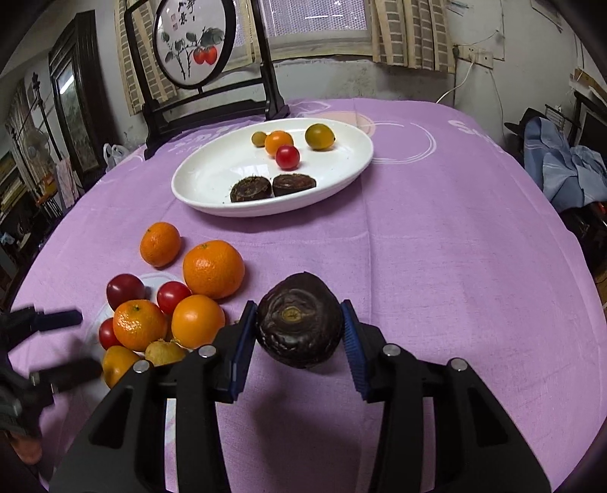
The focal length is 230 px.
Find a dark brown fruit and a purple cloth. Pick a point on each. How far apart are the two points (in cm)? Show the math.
Dark brown fruit: at (300, 317), depth ≈ 10.3 cm
Purple cloth: at (447, 250), depth ≈ 16.1 cm
Difference in the image plane ≈ 12.2 cm
Depth difference = 16.1 − 10.3 = 5.8 cm
Total distance = √(difference in the image plane² + depth difference²) = √(12.2² + 5.8²) = 13.5 cm
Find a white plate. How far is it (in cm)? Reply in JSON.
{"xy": [203, 182], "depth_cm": 28.6}
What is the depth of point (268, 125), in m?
0.354
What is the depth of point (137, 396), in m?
0.048
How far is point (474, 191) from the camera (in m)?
0.203
